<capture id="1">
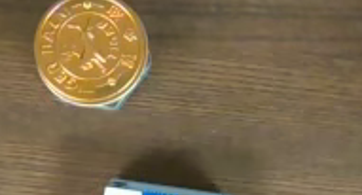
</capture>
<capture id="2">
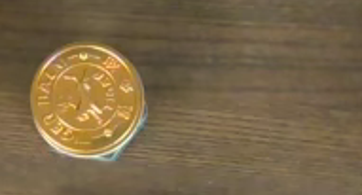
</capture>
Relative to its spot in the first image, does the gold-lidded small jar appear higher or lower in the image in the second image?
lower
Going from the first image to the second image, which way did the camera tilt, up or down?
up
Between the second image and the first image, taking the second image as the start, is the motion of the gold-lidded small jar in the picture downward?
no
